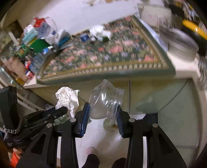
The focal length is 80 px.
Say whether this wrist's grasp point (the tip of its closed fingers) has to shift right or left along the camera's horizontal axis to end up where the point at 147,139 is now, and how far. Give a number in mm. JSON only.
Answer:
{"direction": "right", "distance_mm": 45}

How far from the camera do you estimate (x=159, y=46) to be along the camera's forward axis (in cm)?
25.0

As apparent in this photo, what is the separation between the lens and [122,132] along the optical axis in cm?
6.5

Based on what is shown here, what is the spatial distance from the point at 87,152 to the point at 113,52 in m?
1.050

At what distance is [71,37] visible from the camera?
2.112 ft

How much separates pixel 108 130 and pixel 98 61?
2.641ft

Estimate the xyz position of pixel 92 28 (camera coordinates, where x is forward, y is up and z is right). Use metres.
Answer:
(0.423, 0.374, -0.058)

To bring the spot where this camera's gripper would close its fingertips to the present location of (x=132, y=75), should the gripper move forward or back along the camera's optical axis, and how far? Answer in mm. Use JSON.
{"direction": "forward", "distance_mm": 103}

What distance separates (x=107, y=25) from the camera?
536 mm

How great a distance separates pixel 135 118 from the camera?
2.593 ft

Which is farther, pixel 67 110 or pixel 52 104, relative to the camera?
pixel 52 104

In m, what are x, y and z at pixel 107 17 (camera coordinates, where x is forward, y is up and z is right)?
(0.481, 0.571, 0.049)

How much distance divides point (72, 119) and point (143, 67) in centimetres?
23.6

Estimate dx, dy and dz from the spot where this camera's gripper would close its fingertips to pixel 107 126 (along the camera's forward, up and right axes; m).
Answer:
(0.683, -0.423, 0.064)

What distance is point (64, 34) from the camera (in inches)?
24.54

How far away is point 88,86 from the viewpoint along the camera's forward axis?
1.217ft

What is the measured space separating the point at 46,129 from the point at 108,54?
0.315m

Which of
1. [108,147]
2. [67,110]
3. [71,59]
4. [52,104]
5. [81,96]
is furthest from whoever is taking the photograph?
[52,104]

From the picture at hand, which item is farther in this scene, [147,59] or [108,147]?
[108,147]

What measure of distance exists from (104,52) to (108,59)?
6.3 centimetres

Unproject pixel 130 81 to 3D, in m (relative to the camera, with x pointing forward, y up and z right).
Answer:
(0.291, 0.016, 0.114)

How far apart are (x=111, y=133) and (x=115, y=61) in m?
0.825

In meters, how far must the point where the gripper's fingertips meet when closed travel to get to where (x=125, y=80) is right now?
0.165

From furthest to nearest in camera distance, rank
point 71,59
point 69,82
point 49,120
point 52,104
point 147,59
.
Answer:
point 52,104
point 71,59
point 69,82
point 147,59
point 49,120

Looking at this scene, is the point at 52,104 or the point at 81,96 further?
the point at 52,104

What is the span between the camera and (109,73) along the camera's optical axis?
25.3 cm

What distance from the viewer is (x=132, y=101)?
472mm
